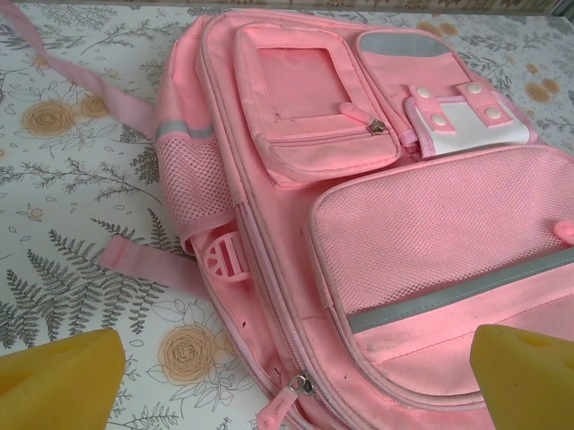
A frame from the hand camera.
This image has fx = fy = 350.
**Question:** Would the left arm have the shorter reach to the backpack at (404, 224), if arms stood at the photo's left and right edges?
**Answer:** no

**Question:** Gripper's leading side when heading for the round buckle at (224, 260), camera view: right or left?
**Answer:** left

